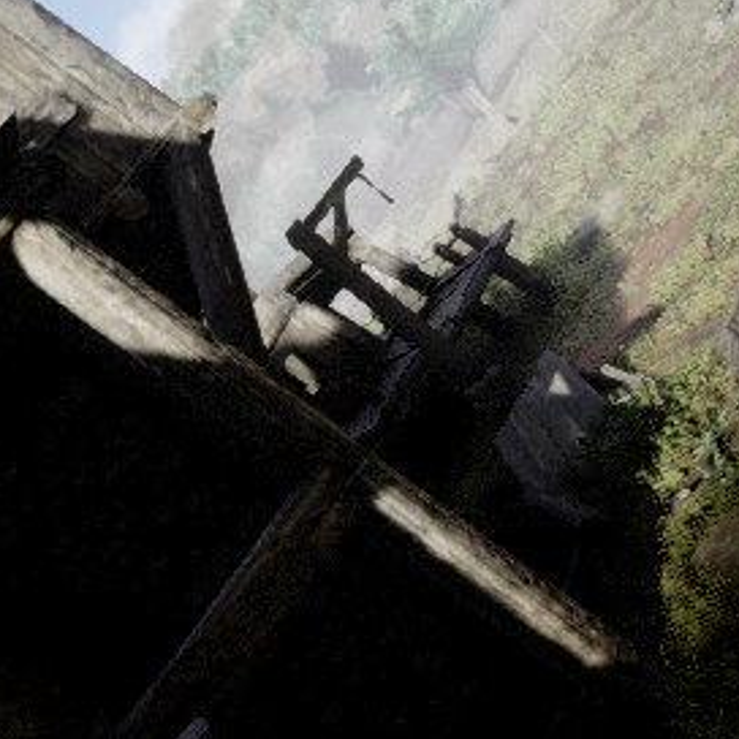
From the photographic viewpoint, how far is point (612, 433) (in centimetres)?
950

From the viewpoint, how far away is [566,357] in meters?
15.3

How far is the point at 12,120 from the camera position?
16.2 ft

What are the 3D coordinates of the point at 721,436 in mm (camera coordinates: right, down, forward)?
(3145, 703, 8593)

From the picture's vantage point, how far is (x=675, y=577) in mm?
6556

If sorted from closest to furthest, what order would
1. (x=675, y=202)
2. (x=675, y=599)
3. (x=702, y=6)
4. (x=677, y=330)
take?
(x=675, y=599)
(x=677, y=330)
(x=675, y=202)
(x=702, y=6)

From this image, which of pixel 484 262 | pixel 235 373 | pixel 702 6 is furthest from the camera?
pixel 702 6

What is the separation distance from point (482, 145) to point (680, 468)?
114 ft

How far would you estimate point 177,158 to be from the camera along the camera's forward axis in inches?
324

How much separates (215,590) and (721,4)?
1795 cm

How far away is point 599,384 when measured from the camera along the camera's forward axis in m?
11.9

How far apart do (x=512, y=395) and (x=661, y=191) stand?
215 inches

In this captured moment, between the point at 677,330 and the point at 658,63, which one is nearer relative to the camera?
the point at 677,330

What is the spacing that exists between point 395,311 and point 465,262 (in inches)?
235

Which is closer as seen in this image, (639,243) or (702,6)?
(639,243)

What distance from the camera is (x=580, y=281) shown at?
16.7m

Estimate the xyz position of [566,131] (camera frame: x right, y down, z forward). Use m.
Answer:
(5.24, -6.30, 27.59)

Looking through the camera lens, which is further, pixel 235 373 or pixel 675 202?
pixel 675 202

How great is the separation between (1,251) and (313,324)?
14.1 m

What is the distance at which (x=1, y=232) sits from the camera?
5.30 m

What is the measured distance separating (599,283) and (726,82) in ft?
14.3

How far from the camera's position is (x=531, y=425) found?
11.5m

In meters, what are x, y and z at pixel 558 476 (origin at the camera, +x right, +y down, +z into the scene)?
(2.15, 1.34, 10.63)
